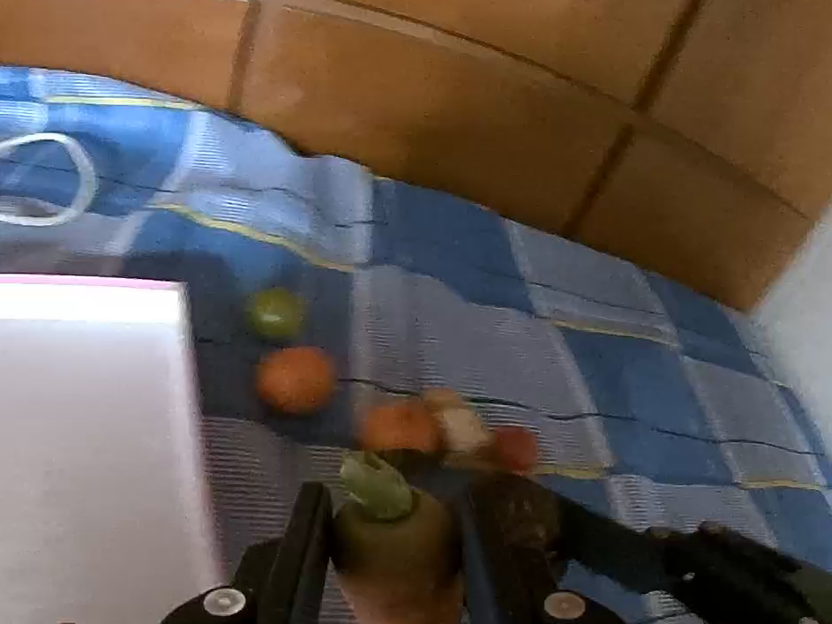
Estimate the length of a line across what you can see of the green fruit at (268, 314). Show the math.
Actual size ≈ 3.3 cm
Edge pixels: (248, 314), (303, 314)
Apparent size = 303 − 248 = 55 px
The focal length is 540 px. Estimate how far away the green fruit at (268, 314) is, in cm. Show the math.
Depth = focal length × actual size / apparent size = 540 × 3.3 / 55 = 32.4 cm
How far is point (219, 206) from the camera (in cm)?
37.2
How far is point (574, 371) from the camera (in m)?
0.406
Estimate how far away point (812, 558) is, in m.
0.351
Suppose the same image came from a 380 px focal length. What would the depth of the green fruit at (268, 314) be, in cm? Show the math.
Depth = focal length × actual size / apparent size = 380 × 3.3 / 55 = 22.8 cm
